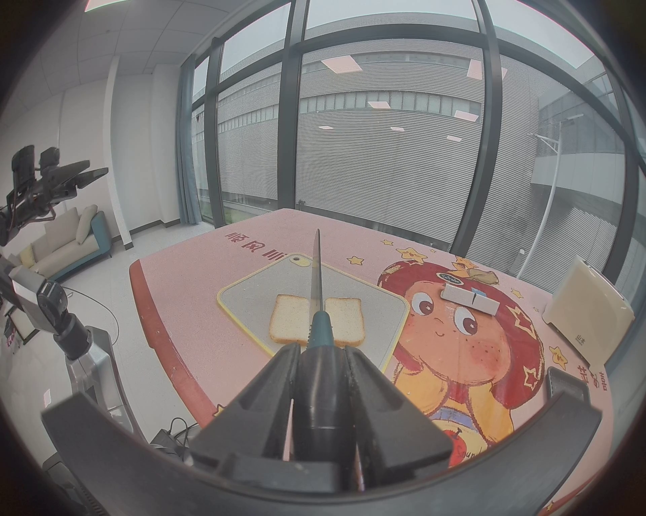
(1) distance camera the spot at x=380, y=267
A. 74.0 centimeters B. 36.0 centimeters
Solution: B
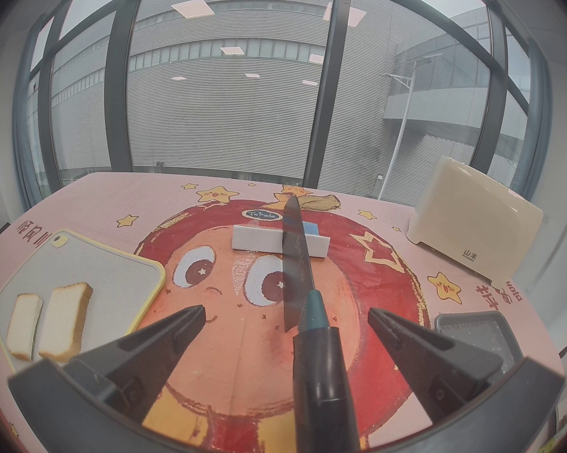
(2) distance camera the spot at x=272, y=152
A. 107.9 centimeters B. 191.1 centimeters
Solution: A
